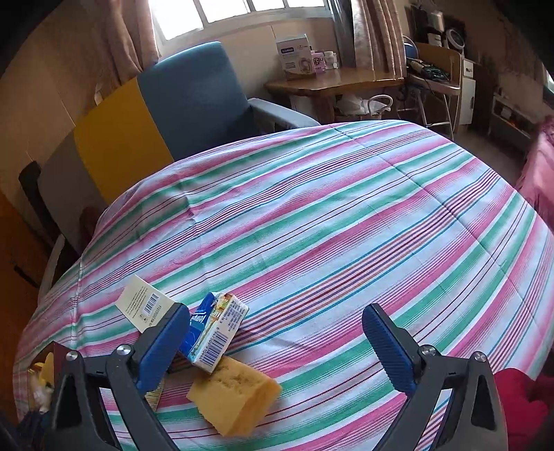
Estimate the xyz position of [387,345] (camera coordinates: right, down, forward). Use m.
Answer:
(0.050, 0.046, 0.078)

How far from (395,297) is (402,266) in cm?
3.7

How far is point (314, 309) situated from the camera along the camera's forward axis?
198 millimetres

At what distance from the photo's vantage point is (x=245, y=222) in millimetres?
295

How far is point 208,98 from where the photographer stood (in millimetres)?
662

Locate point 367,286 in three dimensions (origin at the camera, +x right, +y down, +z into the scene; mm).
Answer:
(92, 43, 197)

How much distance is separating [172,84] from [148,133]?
0.708ft

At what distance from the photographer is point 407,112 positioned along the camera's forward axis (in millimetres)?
1069

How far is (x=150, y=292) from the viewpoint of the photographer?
0.20 metres

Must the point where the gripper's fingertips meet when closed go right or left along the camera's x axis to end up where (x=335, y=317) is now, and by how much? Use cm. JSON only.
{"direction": "right", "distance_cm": 5.5}

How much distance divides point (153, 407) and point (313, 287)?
0.23m

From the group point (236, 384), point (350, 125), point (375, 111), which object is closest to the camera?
point (236, 384)

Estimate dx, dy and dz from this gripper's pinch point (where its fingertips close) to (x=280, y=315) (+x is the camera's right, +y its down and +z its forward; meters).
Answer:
(0.003, 0.035, 0.073)

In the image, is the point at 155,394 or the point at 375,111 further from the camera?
the point at 375,111

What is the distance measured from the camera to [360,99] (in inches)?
27.65

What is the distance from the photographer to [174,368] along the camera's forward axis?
0.19 meters

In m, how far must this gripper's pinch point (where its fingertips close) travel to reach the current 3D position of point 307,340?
0.08

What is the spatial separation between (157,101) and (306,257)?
824 millimetres

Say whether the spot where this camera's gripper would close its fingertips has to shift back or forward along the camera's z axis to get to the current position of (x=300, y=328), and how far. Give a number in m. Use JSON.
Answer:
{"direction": "forward", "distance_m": 0.061}

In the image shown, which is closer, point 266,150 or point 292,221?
point 292,221

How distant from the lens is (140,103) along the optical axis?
0.57 m

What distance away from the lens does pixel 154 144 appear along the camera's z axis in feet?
2.23

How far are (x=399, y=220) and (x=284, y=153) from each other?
9.72 inches

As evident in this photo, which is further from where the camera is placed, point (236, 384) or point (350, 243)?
point (350, 243)

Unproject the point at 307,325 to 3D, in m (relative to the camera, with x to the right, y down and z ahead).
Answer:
(0.030, 0.078, 0.189)

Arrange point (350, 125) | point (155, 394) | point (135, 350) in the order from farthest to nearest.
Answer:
point (350, 125), point (155, 394), point (135, 350)

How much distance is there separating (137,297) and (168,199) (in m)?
0.21
